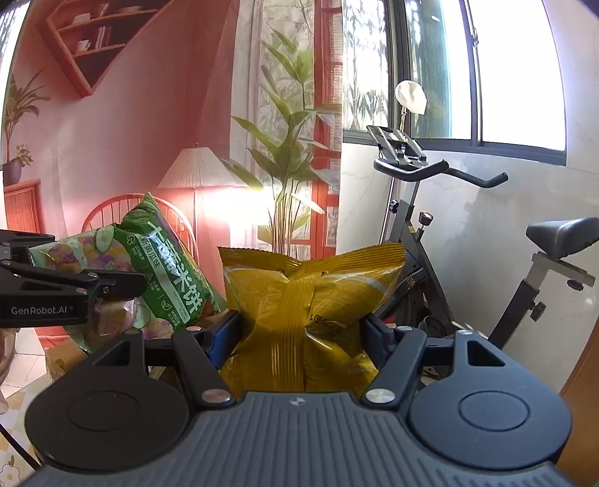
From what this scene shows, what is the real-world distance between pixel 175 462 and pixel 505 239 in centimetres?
118.8

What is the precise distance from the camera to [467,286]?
3.523ft

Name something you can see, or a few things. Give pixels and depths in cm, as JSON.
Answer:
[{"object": "crinkled yellow foil snack bag", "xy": [310, 299], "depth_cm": 11.4}]

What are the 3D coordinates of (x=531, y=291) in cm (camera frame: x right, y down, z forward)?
(64.0, 12.0, 55.6)

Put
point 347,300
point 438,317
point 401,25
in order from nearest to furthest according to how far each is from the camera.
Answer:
point 347,300, point 438,317, point 401,25

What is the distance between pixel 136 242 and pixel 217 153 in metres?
0.693

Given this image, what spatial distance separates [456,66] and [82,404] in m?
1.755

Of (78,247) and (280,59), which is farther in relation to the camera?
(280,59)

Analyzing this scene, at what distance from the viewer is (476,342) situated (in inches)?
2.87

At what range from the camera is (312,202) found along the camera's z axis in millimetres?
975

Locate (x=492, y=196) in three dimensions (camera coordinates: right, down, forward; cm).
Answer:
(79.1, -20.4, 91.6)

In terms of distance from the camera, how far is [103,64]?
57.4cm

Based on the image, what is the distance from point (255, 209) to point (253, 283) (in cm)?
80.2

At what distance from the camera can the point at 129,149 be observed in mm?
698

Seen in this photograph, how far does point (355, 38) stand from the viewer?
4.365ft

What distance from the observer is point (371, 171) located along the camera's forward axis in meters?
1.411

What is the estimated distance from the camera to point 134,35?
57.6 cm

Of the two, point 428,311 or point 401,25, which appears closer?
point 428,311
